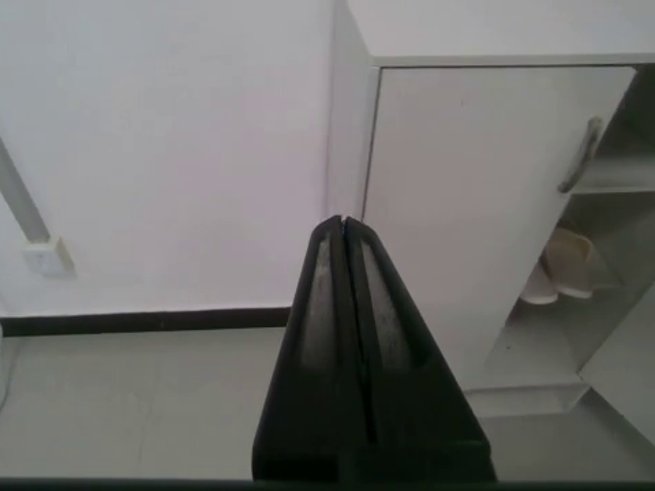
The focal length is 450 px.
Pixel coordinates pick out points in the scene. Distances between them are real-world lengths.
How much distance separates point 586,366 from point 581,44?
0.748m

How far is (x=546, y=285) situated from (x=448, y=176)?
1.442 ft

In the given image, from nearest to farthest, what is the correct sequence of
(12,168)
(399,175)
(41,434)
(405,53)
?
(405,53), (399,175), (12,168), (41,434)

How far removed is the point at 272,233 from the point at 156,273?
0.309m

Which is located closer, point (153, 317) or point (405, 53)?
point (405, 53)

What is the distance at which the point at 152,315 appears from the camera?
1.154 meters

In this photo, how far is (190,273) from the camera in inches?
42.48

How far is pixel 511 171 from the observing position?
1.860 feet

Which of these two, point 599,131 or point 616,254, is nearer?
point 599,131

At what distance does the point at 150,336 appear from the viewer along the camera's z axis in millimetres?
1193

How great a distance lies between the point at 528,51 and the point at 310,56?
1.284ft

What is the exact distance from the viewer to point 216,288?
1121mm

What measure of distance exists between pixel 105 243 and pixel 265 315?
0.436 metres

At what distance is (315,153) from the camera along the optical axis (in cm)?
88.3

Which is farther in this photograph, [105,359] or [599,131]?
[105,359]

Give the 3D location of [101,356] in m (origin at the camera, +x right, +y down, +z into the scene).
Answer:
(-0.595, 0.293, 1.145)

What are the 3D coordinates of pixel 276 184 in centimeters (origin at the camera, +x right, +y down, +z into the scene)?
(-10.7, -12.5, 92.3)

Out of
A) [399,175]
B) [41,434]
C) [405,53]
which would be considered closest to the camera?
[405,53]

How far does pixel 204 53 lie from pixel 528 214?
0.567 metres

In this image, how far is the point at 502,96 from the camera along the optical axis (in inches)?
19.39

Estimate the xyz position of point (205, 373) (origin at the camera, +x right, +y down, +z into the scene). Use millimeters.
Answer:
(-314, 327, 1131)

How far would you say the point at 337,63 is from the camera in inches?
26.98

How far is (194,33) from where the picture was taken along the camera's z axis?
719 millimetres
